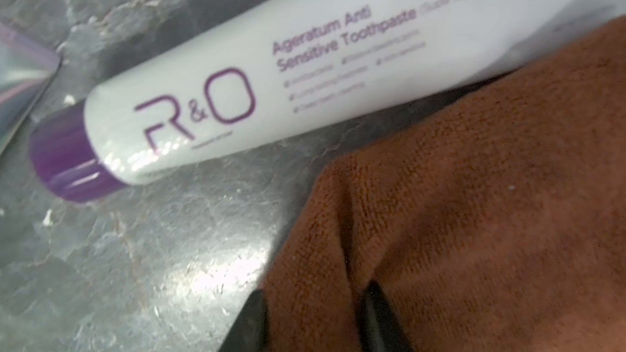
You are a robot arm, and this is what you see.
**The brown cloth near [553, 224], left or right of the fingertips, and how much in mm? Leave out the unit. Positive means right.**
+66

**From the hand camera, give the brown cloth's vertical offset from the gripper centerline. Report lengths in mm. Leave out the unit. Use signs: + is up.**
+30

